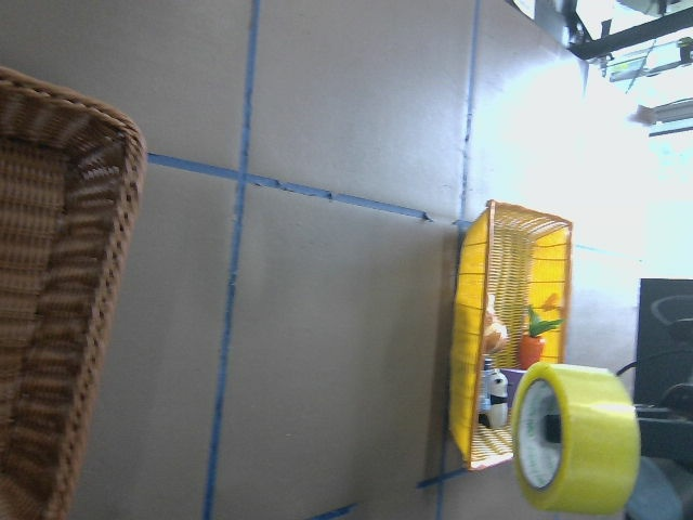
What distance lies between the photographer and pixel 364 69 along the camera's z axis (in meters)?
0.67

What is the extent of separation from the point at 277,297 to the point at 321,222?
0.11 metres

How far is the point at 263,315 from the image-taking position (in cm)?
56.4

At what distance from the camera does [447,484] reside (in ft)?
2.60

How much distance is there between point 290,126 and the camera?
58.8cm

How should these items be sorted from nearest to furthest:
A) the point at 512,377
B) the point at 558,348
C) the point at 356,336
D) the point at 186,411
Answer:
1. the point at 186,411
2. the point at 356,336
3. the point at 512,377
4. the point at 558,348

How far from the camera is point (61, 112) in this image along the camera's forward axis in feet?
1.22

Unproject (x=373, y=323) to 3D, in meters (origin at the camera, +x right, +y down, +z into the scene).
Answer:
(0.035, 0.082, 0.680)

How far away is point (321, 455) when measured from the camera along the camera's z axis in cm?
62.1

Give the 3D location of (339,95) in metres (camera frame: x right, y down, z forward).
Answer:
(-0.010, -0.211, 0.638)

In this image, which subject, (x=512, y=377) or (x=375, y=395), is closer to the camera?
(x=375, y=395)

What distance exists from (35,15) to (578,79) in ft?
3.39

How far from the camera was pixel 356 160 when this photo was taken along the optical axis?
2.161 feet

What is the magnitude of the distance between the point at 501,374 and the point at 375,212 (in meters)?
0.35

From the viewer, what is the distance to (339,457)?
64.0 cm

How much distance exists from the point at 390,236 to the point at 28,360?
450 millimetres

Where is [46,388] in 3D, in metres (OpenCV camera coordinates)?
(-0.232, 0.097, 0.388)

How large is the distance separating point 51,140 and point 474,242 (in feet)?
1.90

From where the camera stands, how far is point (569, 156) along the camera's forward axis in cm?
106.1

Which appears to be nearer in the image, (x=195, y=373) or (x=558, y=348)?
(x=195, y=373)

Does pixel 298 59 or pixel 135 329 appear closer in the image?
pixel 135 329

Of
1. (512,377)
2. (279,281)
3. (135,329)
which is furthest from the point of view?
(512,377)

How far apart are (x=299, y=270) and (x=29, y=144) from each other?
296 millimetres
